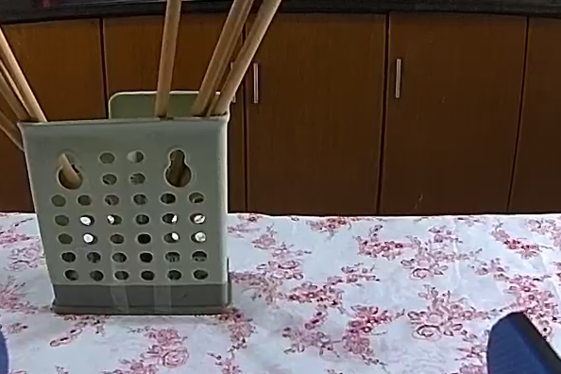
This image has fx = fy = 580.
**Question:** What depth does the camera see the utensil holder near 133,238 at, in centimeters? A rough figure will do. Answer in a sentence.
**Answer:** The estimated depth of the utensil holder near 133,238 from the camera is 36 centimeters.

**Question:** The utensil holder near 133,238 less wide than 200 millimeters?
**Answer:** Yep.

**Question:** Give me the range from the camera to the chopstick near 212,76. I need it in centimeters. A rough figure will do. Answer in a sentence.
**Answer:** The distance between the lens and the chopstick near 212,76 is 32 centimeters.

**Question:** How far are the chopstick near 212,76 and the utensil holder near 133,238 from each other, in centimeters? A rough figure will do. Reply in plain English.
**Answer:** Straight-line distance, the chopstick near 212,76 to the utensil holder near 133,238: 12 centimeters.

